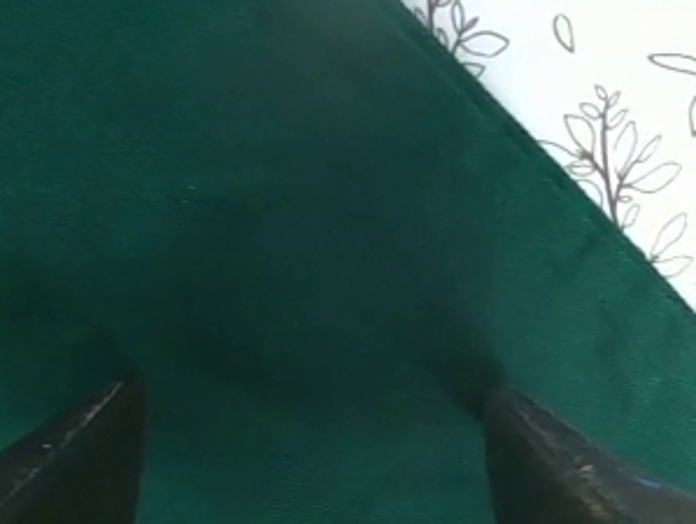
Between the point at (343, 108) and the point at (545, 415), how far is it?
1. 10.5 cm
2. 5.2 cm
2
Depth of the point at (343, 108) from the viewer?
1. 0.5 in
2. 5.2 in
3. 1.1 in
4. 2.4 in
2
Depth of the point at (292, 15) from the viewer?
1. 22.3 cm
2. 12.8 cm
2
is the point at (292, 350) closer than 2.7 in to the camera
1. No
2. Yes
1
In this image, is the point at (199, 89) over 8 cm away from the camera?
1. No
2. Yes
2
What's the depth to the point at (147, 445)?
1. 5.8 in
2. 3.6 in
1
